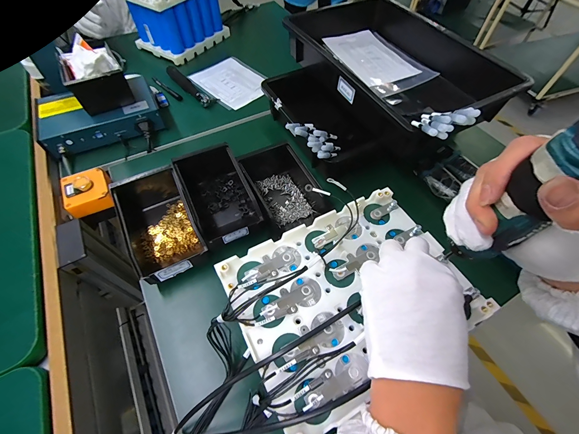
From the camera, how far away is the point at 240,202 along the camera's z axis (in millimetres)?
511

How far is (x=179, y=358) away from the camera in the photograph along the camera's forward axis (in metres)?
0.39

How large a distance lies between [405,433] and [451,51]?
29.32 inches

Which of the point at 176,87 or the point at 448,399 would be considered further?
the point at 176,87

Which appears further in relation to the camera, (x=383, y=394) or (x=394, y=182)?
(x=394, y=182)

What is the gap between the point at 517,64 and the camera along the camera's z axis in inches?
77.56

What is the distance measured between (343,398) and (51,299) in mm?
412

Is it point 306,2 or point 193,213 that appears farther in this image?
point 306,2

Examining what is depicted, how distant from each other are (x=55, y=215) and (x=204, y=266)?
0.28 meters

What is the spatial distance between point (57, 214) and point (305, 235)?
46.8 centimetres

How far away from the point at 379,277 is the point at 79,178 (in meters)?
0.54

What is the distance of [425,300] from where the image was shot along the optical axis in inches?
8.06

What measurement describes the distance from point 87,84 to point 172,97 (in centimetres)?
19.2

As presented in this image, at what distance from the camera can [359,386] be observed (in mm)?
238

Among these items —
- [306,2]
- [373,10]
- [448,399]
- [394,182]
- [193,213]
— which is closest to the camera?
[448,399]

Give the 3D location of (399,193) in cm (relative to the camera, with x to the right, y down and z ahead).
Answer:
(23.1, -4.9, 56.4)

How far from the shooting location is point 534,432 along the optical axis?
3.013 ft

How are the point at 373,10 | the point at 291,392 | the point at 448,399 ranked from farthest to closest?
the point at 373,10 → the point at 291,392 → the point at 448,399

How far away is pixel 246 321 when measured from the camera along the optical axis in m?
0.26

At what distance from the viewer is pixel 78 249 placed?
16.94 inches

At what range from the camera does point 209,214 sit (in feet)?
1.63

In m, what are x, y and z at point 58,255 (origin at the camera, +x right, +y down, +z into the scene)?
(-0.360, 0.060, 0.420)

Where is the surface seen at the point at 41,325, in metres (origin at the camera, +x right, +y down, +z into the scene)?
(-0.334, 0.146, 0.365)
